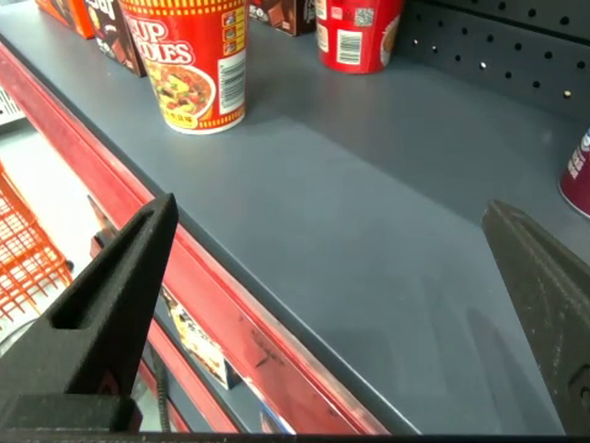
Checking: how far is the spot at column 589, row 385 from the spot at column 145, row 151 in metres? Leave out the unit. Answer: 0.313
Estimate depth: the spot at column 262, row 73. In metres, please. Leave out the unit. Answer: 0.406
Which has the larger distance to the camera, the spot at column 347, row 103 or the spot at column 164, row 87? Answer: spot at column 347, row 103
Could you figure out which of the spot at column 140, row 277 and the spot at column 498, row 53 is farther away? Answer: spot at column 498, row 53
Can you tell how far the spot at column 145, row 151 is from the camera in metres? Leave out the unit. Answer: 0.321
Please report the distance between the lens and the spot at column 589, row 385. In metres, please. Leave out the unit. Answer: 0.077
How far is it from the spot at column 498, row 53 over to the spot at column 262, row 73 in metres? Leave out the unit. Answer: 0.225
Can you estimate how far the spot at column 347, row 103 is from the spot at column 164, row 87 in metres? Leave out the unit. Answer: 0.158
